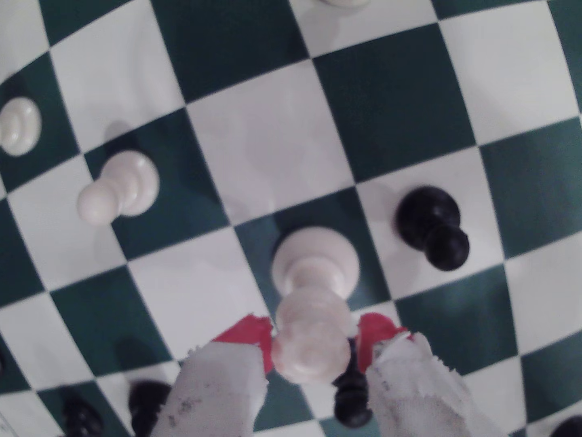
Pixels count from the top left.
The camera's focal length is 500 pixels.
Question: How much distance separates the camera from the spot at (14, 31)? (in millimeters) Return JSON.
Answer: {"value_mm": 130}

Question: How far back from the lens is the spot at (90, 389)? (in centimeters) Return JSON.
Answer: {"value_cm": 16.7}

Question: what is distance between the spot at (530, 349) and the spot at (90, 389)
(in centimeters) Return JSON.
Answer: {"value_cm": 16.2}

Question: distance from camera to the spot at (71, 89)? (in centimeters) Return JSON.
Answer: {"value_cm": 13.5}

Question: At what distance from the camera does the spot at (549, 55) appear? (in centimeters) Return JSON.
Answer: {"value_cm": 12.2}

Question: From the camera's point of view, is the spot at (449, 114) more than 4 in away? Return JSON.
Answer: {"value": true}

